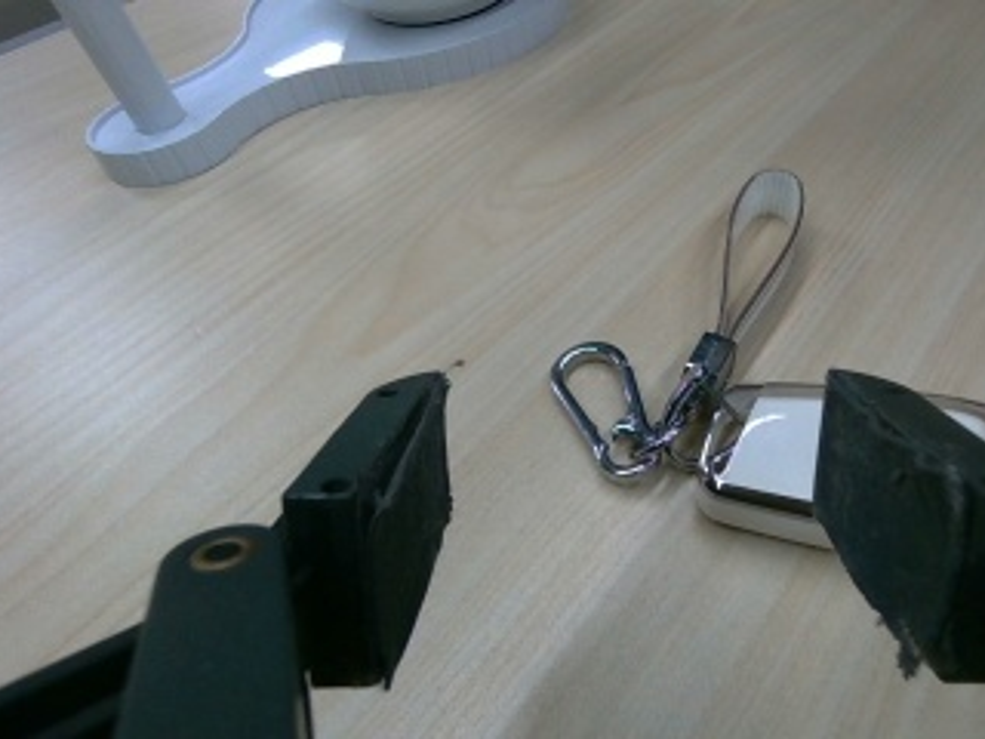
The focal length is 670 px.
the carabiner at pixel [632, 432] grip opening - 1.8 cm.
camera depth of the carabiner at pixel [632, 432] - 16.9 cm.
